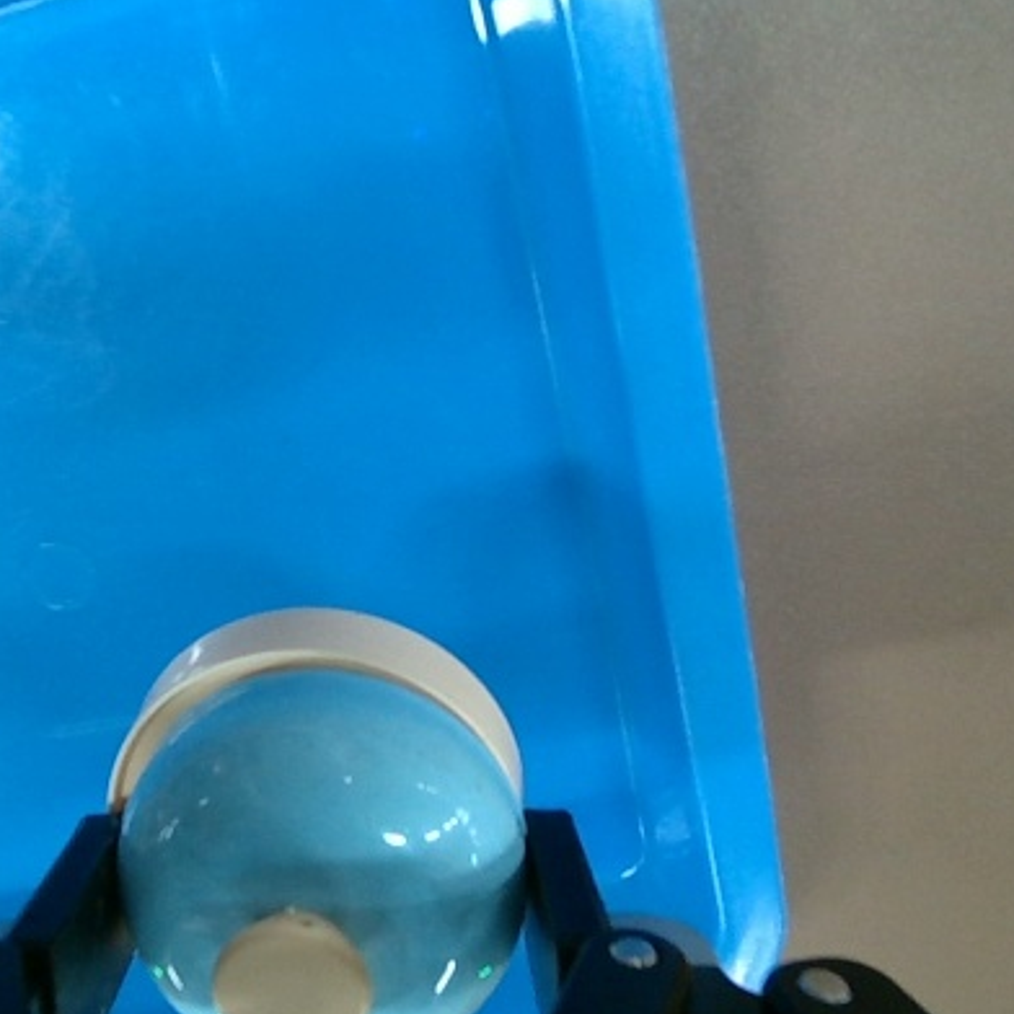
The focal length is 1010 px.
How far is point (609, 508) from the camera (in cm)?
19.4
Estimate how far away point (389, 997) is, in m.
0.130
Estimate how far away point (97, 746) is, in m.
0.233
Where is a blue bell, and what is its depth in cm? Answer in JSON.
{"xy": [322, 860], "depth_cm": 12.8}
